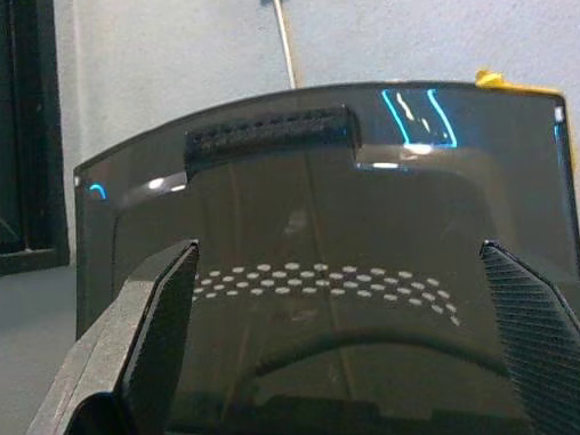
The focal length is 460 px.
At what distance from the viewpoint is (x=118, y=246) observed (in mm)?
426

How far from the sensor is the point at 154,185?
1.357ft

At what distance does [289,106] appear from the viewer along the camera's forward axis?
36.2cm

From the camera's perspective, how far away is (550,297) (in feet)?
0.277

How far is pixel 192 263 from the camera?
0.107 metres

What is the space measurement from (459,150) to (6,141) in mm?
547

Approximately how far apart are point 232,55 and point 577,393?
1.804ft

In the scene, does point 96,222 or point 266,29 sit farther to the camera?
point 266,29

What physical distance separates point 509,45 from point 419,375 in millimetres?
331

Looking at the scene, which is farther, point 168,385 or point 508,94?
point 508,94

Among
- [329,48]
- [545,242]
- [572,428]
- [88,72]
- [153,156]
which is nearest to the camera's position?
[572,428]

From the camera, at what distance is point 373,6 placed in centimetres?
49.1

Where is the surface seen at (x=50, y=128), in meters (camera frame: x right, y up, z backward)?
(-0.324, 0.121, -0.618)

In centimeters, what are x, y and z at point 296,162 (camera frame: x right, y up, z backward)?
(0.5, 4.4, -36.5)

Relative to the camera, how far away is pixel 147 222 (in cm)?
41.7

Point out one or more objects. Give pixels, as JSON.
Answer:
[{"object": "white cord", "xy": [282, 27]}]

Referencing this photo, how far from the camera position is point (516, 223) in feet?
0.989

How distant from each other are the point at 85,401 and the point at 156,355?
0.054 ft
